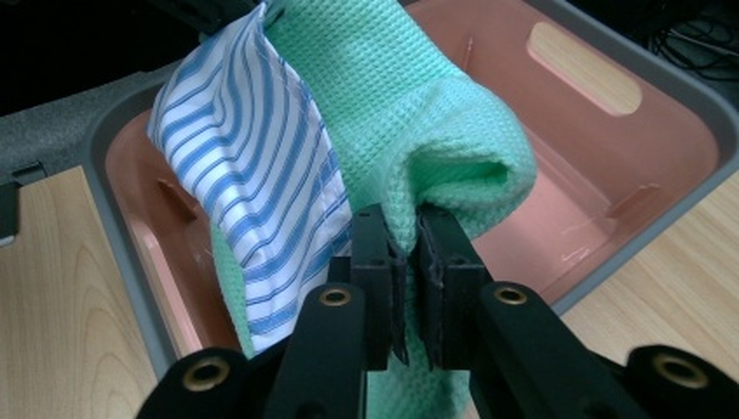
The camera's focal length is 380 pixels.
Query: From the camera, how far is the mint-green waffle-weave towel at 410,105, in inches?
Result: 5 in
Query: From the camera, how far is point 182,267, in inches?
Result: 8 in
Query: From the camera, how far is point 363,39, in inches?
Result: 5 in
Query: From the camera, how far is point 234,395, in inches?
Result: 2 in
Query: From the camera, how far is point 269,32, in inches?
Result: 5 in
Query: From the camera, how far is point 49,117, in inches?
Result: 47 in
